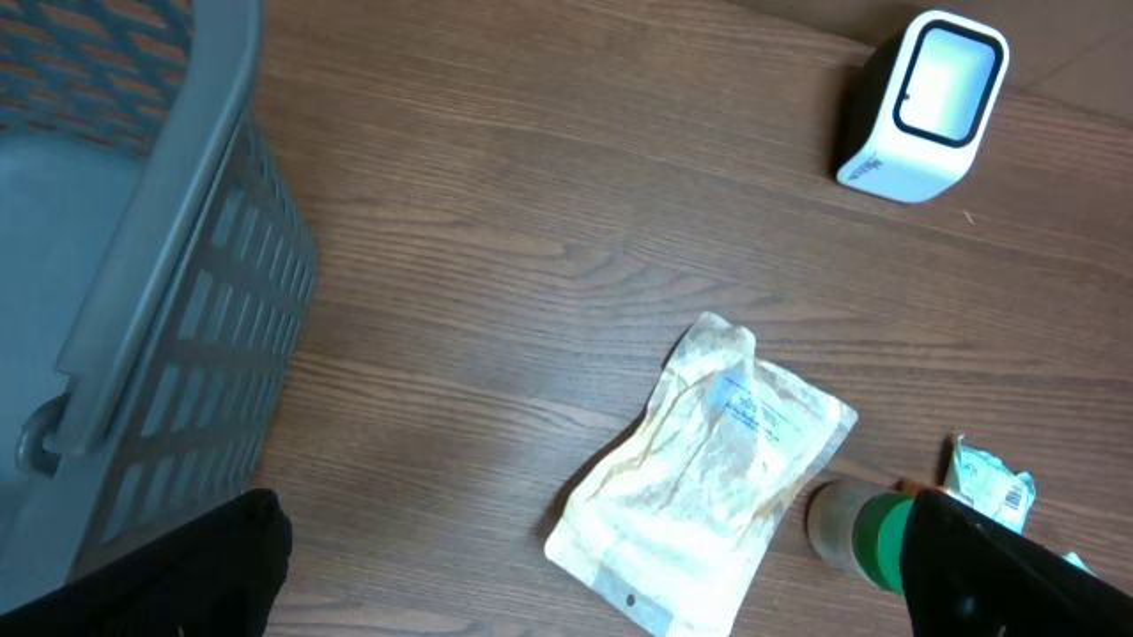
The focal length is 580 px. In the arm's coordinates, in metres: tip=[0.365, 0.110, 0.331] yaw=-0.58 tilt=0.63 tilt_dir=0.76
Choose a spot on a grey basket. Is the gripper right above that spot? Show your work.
Grey basket: pixel (160, 246)
Where the gripper would land: (489, 437)
Error right in the picture ≈ -0.102 m
Error up in the picture ≈ 0.062 m
Picture right, in the arm's axes = (cos(yaw), sin(yaw)) = (cos(-0.58), sin(-0.58)) = (0.836, -0.548)
Picture up, in the arm's axes = (-sin(yaw), cos(yaw)) = (0.548, 0.836)
Move = error right × picture right + error up × picture up = -0.102 × (0.836, -0.548) + 0.062 × (0.548, 0.836) = (-0.051, 0.108) m
Goal = tip + move = (0.365, 0.110) + (-0.051, 0.108) = (0.314, 0.218) m
Length of the move = √((-0.051)² + 0.108²) = 0.119 m
Lined up (within 0.02 m)? 0.119 ≥ 0.02, so no
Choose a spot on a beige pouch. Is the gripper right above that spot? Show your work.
Beige pouch: pixel (678, 505)
Where the gripper would land: (489, 437)
Error right in the picture ≈ 0.136 m
Error up in the picture ≈ -0.047 m
Picture right, in the arm's axes = (cos(yaw), sin(yaw)) = (cos(-0.58), sin(-0.58)) = (0.836, -0.548)
Picture up, in the arm's axes = (-sin(yaw), cos(yaw)) = (0.548, 0.836)
Move = error right × picture right + error up × picture up = 0.136 × (0.836, -0.548) + (-0.047) × (0.548, 0.836) = (0.088, -0.114) m
Goal = tip + move = (0.365, 0.110) + (0.088, -0.114) = (0.453, -0.004) m
Length of the move = √(0.088² + (-0.114)²) = 0.144 m
Lined up (within 0.02 m)? 0.144 ≥ 0.02, so no
